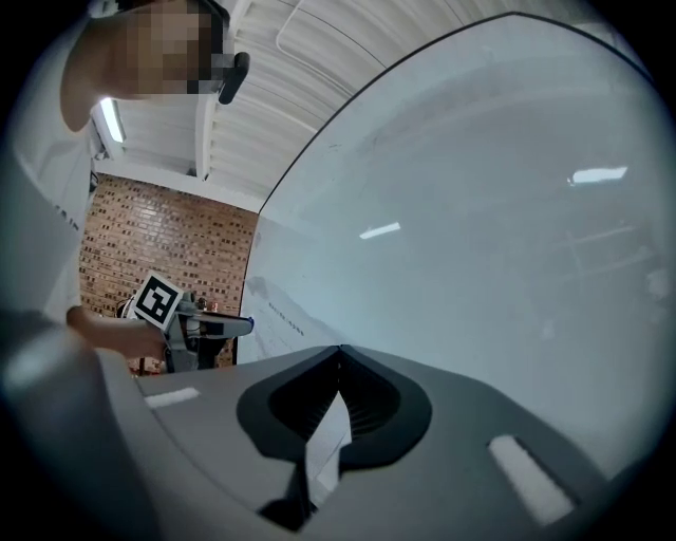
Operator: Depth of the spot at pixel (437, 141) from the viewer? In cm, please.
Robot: 10.8 cm
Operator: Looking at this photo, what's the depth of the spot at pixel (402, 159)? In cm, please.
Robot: 13.6 cm
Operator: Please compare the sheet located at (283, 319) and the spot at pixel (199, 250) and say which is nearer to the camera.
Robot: the sheet located at (283, 319)
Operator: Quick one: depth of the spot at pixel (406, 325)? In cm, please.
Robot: 10.8 cm
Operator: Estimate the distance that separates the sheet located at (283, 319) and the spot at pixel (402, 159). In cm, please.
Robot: 28.7 cm
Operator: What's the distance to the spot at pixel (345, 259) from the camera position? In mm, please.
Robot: 172 mm
